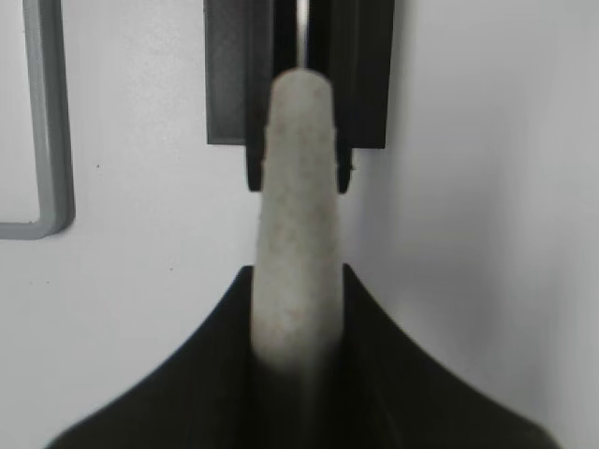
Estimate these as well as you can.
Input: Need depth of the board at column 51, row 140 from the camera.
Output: 19.5 centimetres or so.
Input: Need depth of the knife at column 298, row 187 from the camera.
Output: 8.7 centimetres or so.
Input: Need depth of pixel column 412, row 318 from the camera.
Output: 22.2 centimetres or so.
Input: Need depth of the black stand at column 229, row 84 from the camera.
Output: 19.4 centimetres or so.
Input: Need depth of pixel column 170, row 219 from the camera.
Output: 21.0 centimetres or so.
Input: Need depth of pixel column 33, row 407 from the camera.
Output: 23.0 centimetres or so.
